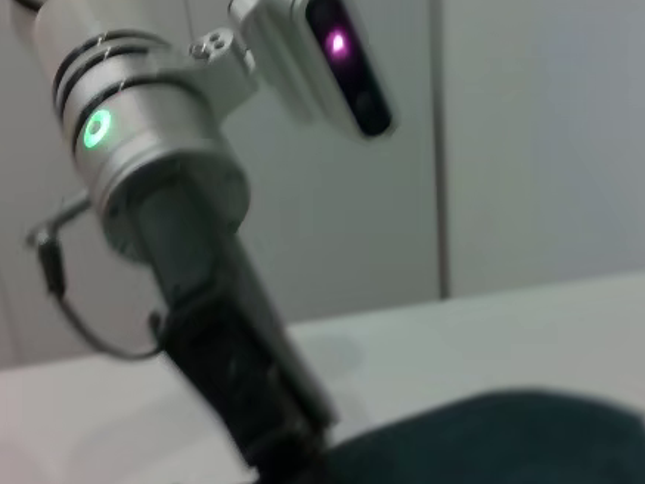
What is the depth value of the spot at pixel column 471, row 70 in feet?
3.8 feet
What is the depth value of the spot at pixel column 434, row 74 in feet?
4.5 feet
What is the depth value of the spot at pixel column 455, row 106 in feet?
4.2 feet
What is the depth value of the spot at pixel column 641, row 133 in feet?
2.4 feet
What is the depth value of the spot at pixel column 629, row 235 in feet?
2.6 feet
